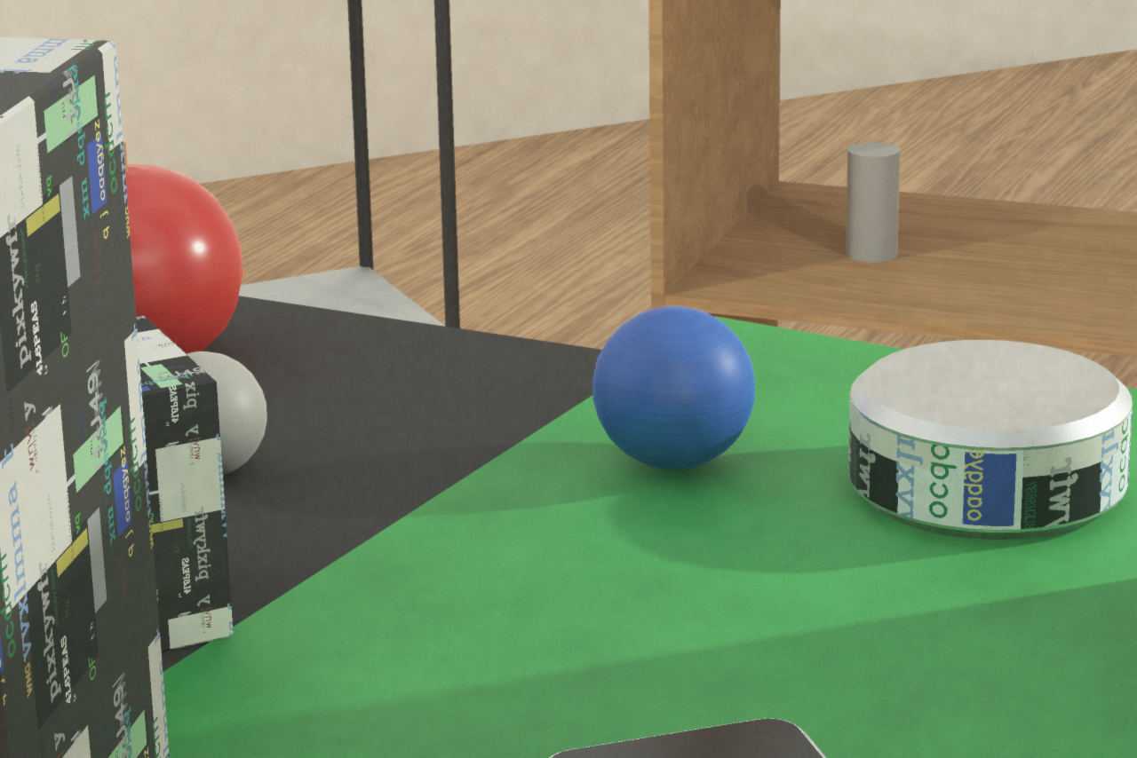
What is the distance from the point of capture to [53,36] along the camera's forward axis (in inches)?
126.22

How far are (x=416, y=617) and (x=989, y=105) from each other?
2.887 meters

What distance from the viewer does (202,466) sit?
2.523 feet

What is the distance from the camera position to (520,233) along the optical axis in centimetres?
313.5

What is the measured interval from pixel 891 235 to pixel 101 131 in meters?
1.564

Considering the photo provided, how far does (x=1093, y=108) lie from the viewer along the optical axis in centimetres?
357.5

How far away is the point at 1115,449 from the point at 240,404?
266 millimetres

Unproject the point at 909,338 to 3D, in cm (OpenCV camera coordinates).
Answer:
(33.5, -4.0, 280.0)

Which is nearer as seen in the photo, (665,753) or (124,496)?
(124,496)

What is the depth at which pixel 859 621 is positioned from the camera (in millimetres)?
793

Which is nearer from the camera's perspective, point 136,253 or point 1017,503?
point 1017,503

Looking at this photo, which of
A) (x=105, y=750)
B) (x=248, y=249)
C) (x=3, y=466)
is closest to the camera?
(x=3, y=466)

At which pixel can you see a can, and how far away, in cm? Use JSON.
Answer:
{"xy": [989, 438], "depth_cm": 83.0}

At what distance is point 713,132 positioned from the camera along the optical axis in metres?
2.042

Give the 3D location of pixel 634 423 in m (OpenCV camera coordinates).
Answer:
(0.020, 0.014, 0.874)

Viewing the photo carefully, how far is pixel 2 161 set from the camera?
455 mm

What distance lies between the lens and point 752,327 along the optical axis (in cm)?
102.0

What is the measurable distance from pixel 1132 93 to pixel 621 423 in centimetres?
287.4
